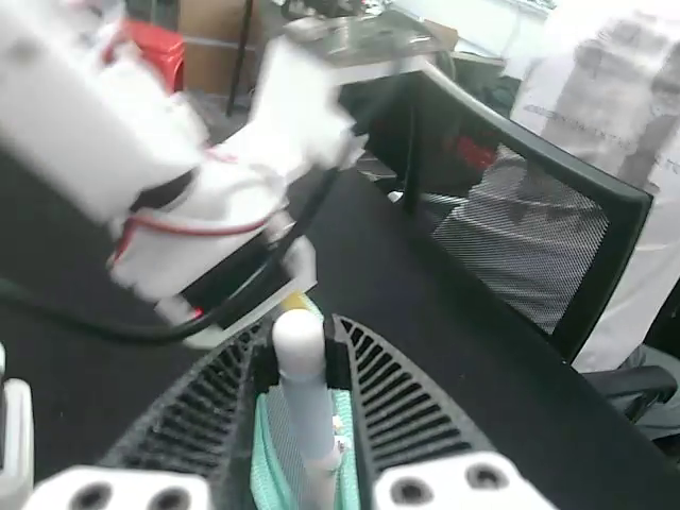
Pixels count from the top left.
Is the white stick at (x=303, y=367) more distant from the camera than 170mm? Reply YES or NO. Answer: NO
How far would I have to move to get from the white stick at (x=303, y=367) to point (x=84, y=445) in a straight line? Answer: About 238mm
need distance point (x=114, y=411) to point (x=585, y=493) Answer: About 360mm
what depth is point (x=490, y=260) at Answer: About 649mm
